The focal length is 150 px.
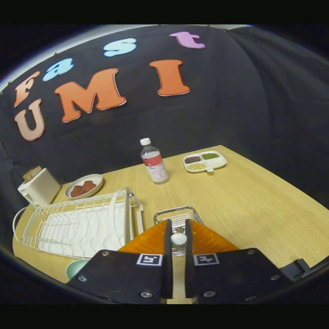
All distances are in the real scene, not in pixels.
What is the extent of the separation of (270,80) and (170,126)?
56.8 centimetres

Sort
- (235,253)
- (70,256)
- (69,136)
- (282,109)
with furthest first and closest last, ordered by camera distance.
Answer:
1. (69,136)
2. (282,109)
3. (70,256)
4. (235,253)

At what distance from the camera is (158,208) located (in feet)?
1.290

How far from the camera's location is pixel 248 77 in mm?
573

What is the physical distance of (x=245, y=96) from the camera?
0.623 metres

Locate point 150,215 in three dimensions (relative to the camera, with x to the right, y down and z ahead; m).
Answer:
(-0.039, 0.156, 0.375)

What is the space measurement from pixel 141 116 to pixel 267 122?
0.633 meters

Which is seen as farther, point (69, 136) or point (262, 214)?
point (69, 136)

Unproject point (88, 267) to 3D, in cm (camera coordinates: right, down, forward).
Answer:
(-4.2, 6.2, 5.4)

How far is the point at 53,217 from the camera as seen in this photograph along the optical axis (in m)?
0.422

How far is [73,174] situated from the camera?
0.716m

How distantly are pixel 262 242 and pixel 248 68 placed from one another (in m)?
0.886

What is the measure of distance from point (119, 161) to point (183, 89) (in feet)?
1.629

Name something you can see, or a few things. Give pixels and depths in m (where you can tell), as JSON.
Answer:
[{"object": "wooden desk", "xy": [243, 205], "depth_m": 0.320}, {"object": "white divided tray", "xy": [205, 161], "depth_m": 0.561}, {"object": "spoon", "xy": [178, 238], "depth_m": 0.106}, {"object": "white toaster", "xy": [38, 187]}, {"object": "clear plastic bottle", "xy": [154, 162]}, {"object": "pale green plate", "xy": [75, 267]}]

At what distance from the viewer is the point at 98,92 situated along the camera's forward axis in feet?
1.827

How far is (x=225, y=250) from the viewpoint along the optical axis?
0.250 feet

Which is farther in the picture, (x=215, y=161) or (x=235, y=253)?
(x=215, y=161)

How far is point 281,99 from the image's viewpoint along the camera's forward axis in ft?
1.518
